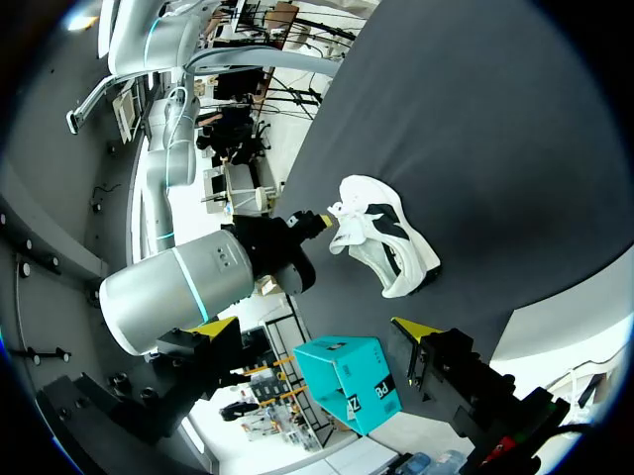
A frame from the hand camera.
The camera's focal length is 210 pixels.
The spot at pixel (430,207) and the spot at pixel (173,133): which of them is farther from the lens?
The spot at pixel (173,133)

what depth is the spot at pixel (329,105) at
Around 50.7cm

Depth to the spot at pixel (198,156), please.
Around 375.7cm

Kindly provide the distance between the spot at pixel (198,156) and the spot at pixel (289,385).
Around 462.4cm

Guess how far the spot at pixel (473,120) is from the lens.
Around 21.3cm

